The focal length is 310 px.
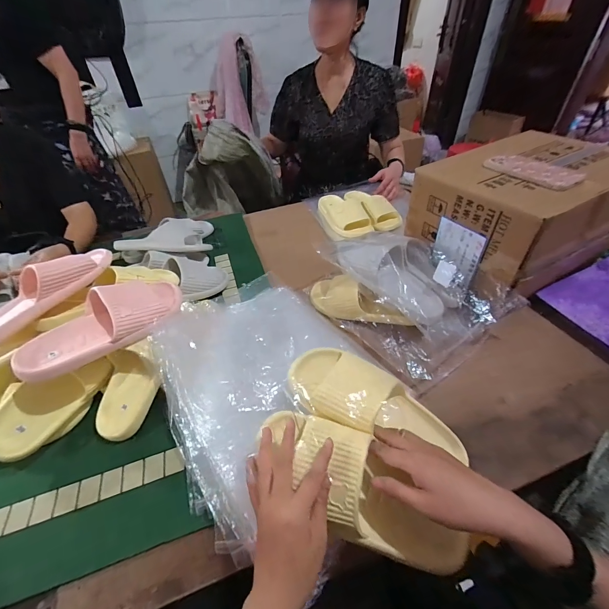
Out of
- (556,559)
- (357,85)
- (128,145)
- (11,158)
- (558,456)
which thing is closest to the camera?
(556,559)

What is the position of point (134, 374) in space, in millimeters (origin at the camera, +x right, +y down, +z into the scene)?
(-298, 122, 533)

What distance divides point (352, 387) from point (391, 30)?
2.493 metres

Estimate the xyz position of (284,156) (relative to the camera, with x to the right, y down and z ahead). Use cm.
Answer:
(-8.6, -63.1, 129.9)

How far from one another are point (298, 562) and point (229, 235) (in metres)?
0.813

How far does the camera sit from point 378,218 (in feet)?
2.865

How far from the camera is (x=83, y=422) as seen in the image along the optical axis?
524mm

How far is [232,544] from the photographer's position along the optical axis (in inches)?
14.88

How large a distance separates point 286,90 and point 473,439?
1.208m

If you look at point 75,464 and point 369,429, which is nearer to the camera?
point 369,429

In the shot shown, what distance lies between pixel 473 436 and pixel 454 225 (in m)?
0.393

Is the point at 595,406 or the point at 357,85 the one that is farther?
the point at 357,85

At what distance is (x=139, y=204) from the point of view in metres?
1.635

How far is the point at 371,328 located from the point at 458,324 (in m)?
0.161

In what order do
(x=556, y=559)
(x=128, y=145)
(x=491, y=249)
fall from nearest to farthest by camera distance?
(x=556, y=559), (x=491, y=249), (x=128, y=145)

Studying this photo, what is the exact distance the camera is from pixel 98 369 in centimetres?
52.2

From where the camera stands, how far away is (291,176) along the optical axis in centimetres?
133.3

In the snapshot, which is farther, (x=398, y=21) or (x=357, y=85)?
(x=398, y=21)

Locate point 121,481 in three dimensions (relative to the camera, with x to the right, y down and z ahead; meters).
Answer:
(-0.274, 0.265, 0.456)

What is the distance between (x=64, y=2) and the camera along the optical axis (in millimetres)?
1566

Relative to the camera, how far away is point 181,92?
1946mm

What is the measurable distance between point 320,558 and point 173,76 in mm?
2441

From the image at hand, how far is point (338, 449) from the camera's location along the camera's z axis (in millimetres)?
347
